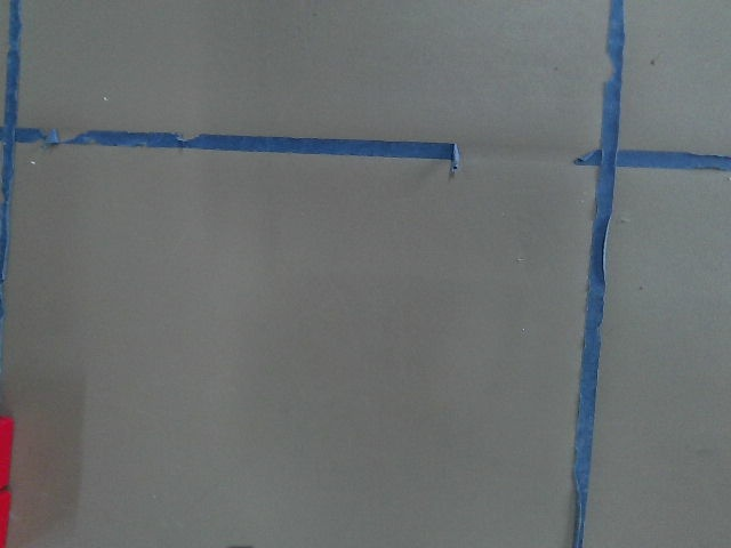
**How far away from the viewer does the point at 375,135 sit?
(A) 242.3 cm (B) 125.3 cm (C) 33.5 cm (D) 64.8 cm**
(C)

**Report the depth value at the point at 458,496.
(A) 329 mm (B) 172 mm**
(A)

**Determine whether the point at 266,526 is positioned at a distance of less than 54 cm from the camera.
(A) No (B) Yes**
(B)

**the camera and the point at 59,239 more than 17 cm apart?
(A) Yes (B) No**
(A)

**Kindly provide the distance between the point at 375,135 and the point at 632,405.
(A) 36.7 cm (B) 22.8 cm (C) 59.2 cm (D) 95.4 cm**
(B)

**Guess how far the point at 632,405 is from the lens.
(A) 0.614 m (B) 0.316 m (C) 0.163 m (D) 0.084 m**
(B)

